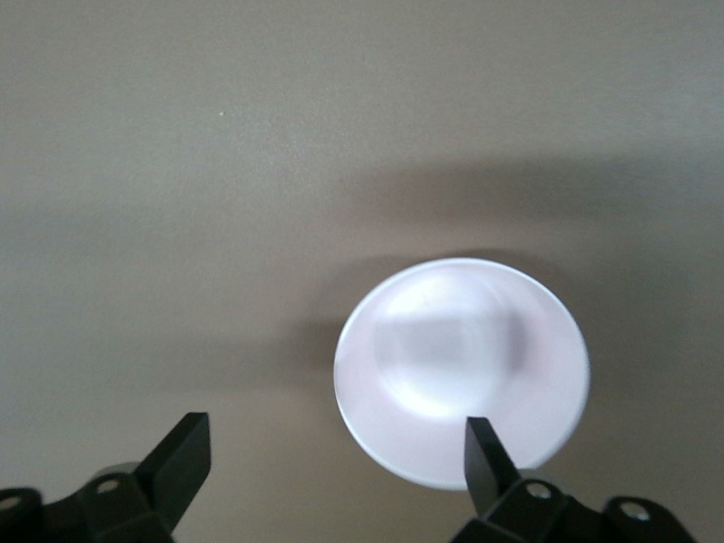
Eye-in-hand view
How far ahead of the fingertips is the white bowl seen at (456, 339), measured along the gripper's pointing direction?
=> 0.087 m from the fingertips.
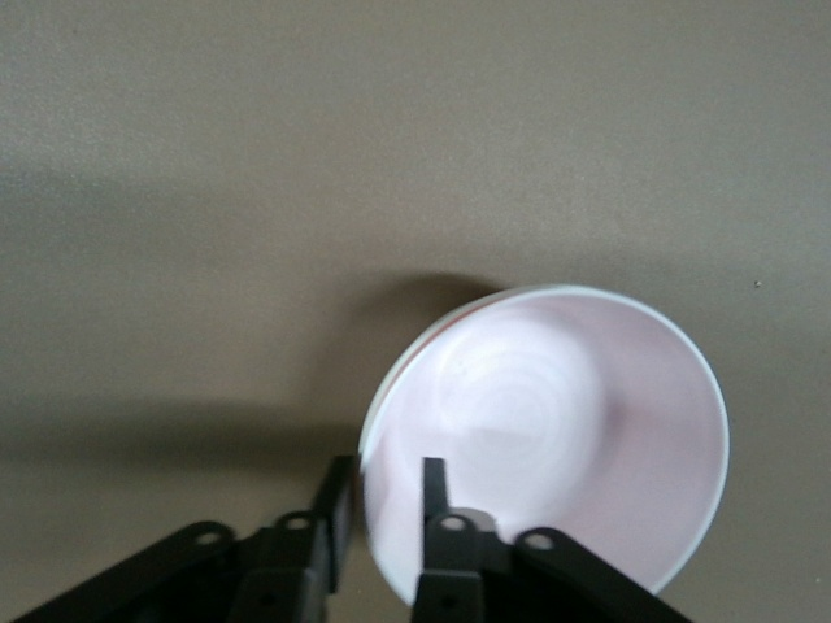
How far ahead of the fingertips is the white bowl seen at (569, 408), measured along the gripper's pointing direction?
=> 0.029 m from the fingertips.
